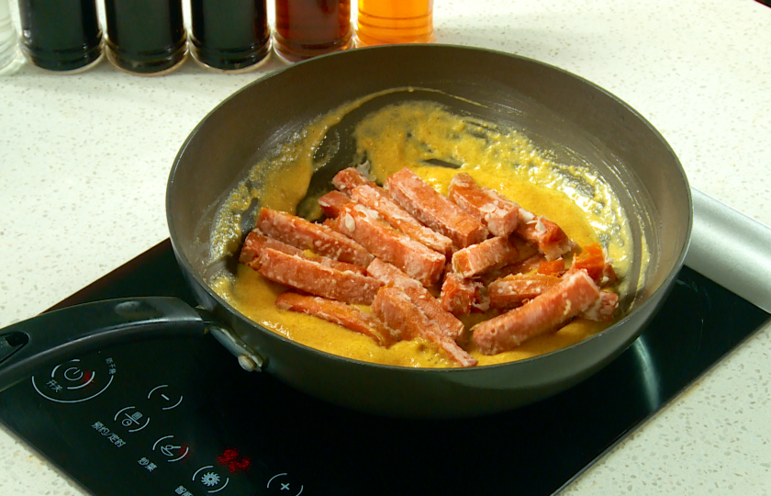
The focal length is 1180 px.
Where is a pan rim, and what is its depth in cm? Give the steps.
Position in the image: (433, 370)
Endpoints: (165, 205), (690, 227)
Size in the image = √((690 − 165)² + (227 − 205)²) = 525 px
Real size ≈ 26.7 cm
Distance from the camera = focal length × real size ÷ size in the image = 1180 × 26.7 ÷ 525 = 60.0 cm
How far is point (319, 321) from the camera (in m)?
0.684
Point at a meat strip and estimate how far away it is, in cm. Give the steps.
Position in the image: (538, 314)
Endpoints: (476, 345), (595, 284)
Size in the image = √((595 − 476)² + (345 − 284)²) = 134 px
Real size ≈ 7.5 cm
Distance from the camera = focal length × real size ÷ size in the image = 1180 × 7.5 ÷ 134 = 66.0 cm
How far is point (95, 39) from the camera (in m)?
0.870
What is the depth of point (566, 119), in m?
0.776
